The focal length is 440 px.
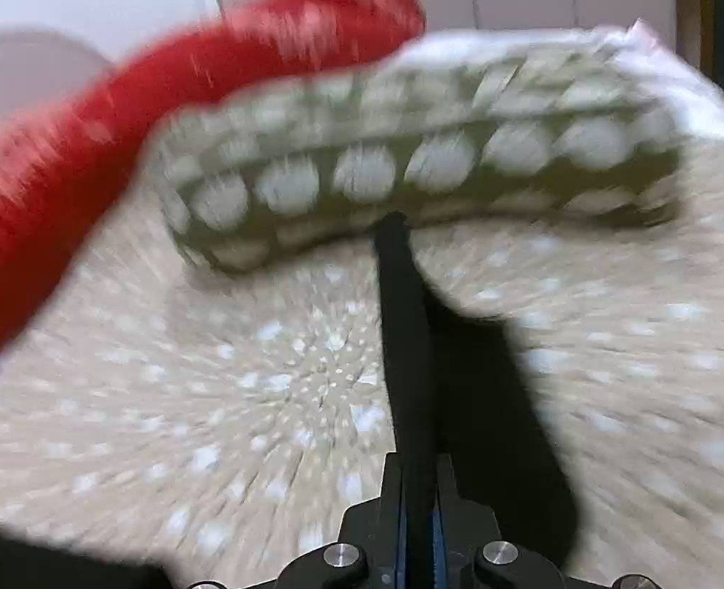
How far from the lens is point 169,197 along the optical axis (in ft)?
1.044

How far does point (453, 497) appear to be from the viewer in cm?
9.3

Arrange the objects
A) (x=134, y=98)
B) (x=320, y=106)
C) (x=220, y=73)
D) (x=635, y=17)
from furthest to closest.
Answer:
(x=635, y=17) → (x=220, y=73) → (x=134, y=98) → (x=320, y=106)

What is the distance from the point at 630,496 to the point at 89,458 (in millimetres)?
323

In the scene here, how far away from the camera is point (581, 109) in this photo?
0.244 meters

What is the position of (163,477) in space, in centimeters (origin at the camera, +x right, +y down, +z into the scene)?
(-11.9, 10.1, 22.3)

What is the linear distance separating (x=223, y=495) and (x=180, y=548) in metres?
0.039

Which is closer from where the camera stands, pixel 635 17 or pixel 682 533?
pixel 682 533

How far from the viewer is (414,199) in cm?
29.6

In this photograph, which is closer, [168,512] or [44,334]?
[168,512]

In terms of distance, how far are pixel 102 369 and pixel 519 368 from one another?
32.1 cm

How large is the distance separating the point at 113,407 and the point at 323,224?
207 mm

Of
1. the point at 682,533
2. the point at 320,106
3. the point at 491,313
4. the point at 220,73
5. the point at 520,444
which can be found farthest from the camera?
the point at 220,73

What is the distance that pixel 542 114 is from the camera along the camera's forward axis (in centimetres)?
25.5

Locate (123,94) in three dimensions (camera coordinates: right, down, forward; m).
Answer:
(-0.327, -0.280, 0.493)

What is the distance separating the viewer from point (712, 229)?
26.6cm

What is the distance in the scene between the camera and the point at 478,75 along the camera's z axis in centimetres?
35.1

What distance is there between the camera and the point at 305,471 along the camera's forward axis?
0.674ft

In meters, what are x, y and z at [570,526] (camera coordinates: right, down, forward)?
(0.086, 0.095, 0.150)

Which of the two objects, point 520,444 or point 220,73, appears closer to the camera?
point 520,444

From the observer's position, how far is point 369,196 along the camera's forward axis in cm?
29.5

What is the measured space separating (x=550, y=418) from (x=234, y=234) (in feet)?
0.804

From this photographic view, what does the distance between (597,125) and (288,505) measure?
285 mm
